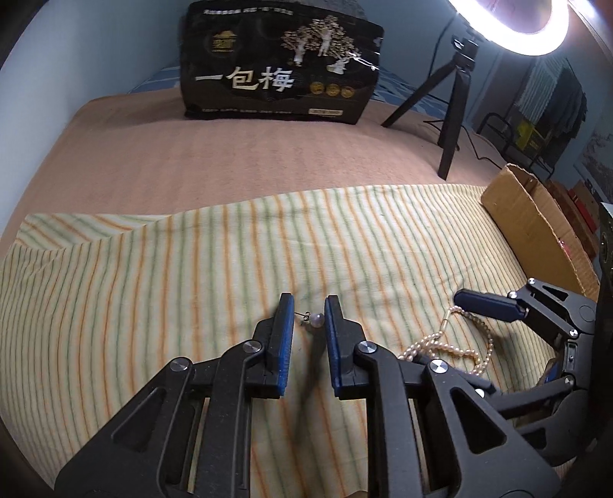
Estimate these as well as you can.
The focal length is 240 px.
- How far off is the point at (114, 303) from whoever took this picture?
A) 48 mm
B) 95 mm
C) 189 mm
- B
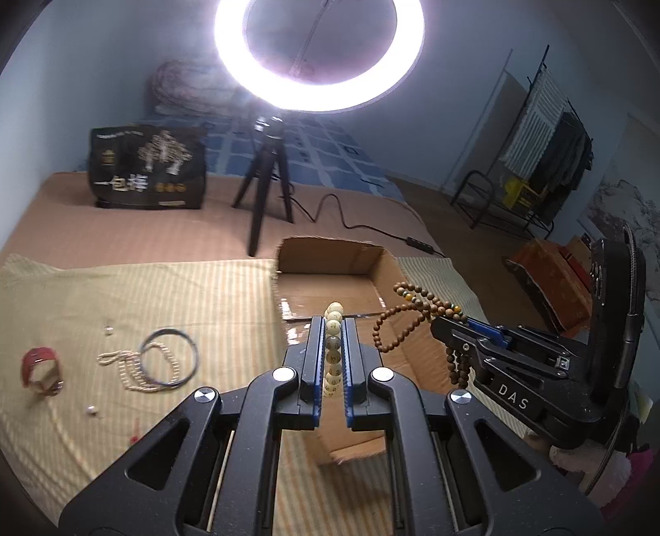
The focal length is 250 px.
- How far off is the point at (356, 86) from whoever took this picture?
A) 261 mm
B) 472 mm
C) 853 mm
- A
